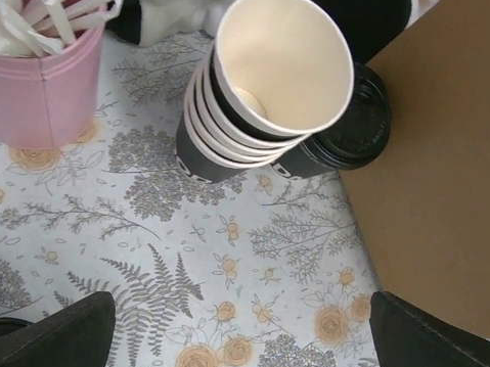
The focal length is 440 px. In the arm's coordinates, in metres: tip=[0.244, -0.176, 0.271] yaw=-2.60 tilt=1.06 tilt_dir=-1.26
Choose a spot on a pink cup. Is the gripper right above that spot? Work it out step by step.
Pink cup: pixel (30, 96)
Spot straight below the gripper: (136, 300)
Offset right in the image ≈ -0.085 m
Offset up in the image ≈ 0.124 m
Image right, in the arm's axes = (cos(yaw), sin(yaw)) = (cos(-2.60), sin(-2.60)) = (-0.857, -0.516)
Image up, in the arm's axes = (-sin(yaw), cos(yaw)) = (0.516, -0.857)
Move = offset right · image right + offset up · image up = -0.085 · (-0.857, -0.516) + 0.124 · (0.516, -0.857) = (0.137, -0.062) m
Goal = tip + move = (0.244, -0.176) + (0.137, -0.062) = (0.381, -0.238) m
Distance to move = √(0.137² + (-0.062)²) = 0.150 m
Lined up (within 0.02 m)? 0.150 ≥ 0.02, so no
